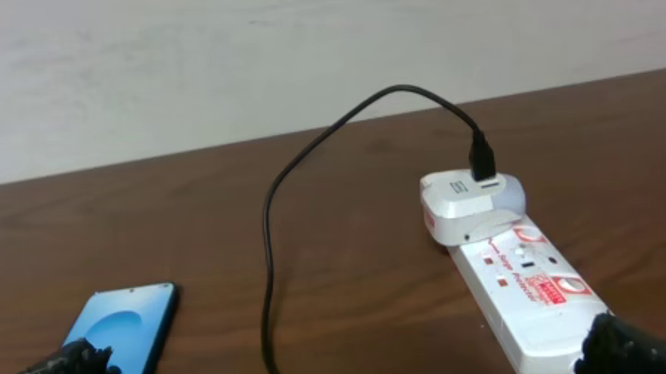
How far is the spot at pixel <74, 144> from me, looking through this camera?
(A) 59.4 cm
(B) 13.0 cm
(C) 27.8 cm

A

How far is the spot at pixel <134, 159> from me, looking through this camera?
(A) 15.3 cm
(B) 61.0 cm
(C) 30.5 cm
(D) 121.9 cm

B

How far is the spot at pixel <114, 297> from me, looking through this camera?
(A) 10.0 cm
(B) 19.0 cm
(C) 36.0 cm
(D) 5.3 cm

C

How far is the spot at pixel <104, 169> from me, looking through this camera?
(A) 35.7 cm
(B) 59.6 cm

B

